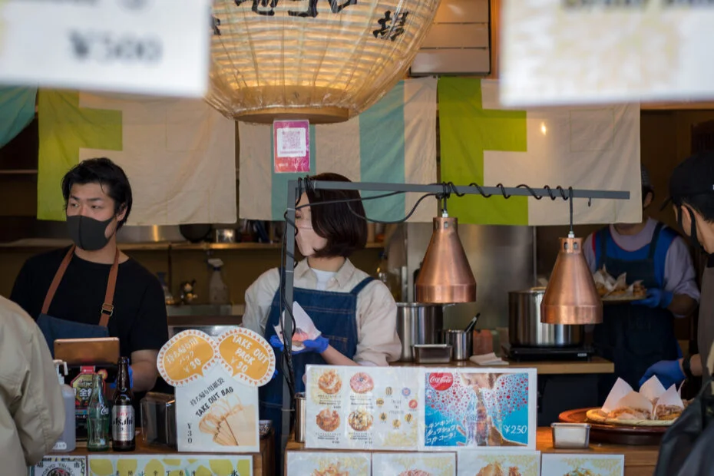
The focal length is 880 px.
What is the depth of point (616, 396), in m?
3.201
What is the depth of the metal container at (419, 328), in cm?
518.8
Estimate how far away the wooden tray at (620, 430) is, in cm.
291.2
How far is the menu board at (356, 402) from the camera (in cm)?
273.0
